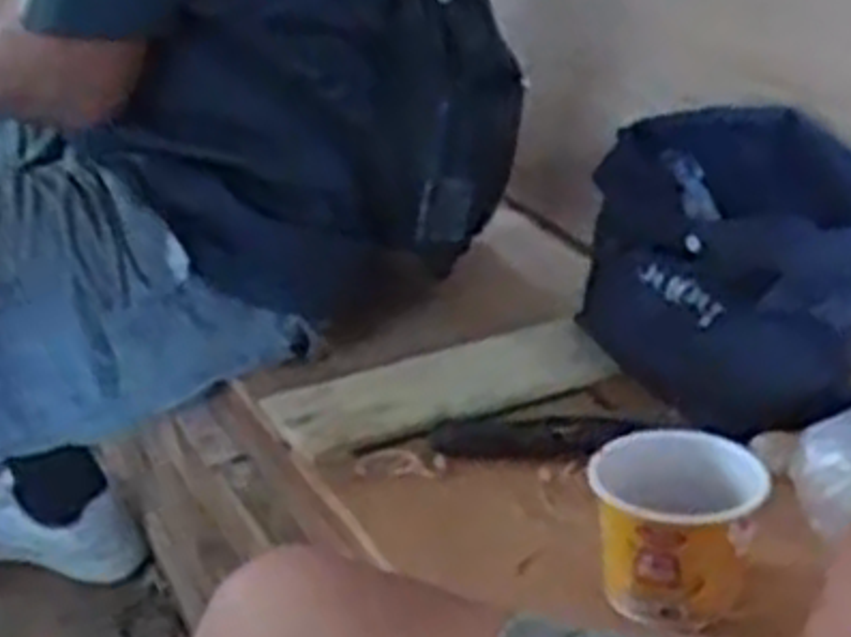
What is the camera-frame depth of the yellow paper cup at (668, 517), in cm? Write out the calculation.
Edge pixels: (679, 428), (679, 630)
True size parallel to the image plane ~ 11.1 cm
Size in the image = 630 - 428 = 202 px
Focal length ~ 1420 px
Depth = focal length * true size / size in the image = 1420 * 11.1 / 202 = 78.0 cm
